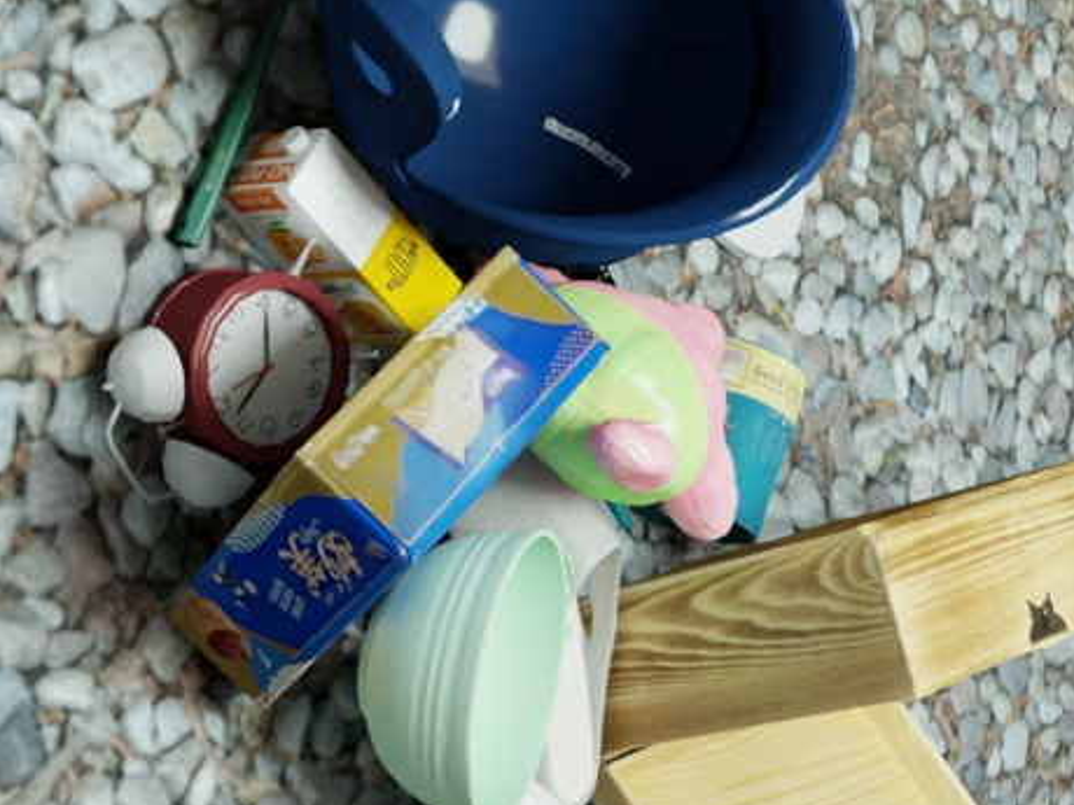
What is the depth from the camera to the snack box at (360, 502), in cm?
98.5
